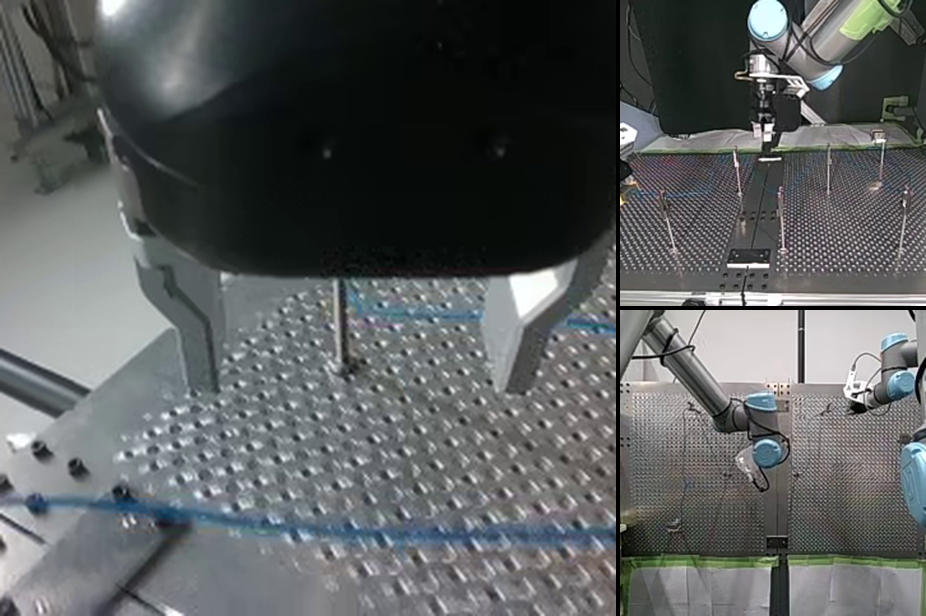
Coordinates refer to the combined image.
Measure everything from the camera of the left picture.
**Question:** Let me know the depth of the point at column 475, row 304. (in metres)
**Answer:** 0.56

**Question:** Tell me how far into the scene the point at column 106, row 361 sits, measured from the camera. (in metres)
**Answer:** 1.63

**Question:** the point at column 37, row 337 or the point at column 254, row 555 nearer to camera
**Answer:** point at column 254, row 555

